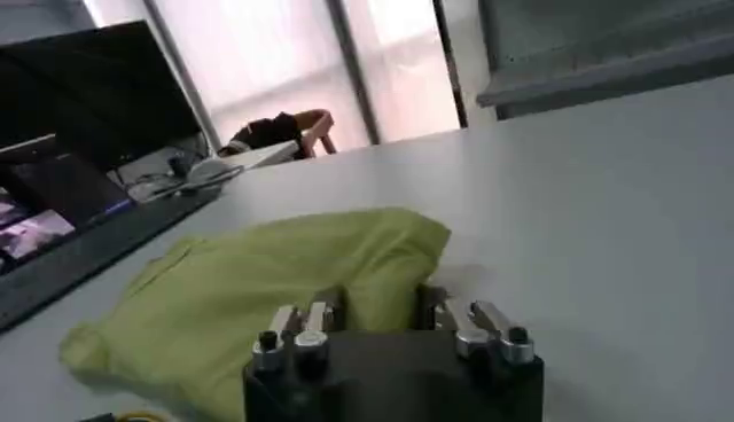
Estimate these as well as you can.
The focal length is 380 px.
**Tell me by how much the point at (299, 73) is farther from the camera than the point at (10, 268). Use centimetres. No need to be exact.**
140 cm

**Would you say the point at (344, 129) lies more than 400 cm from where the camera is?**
No

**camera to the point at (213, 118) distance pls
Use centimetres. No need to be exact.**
248 cm

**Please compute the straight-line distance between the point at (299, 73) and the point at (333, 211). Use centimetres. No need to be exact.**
180 cm

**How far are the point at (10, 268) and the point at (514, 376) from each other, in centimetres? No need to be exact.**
81 cm

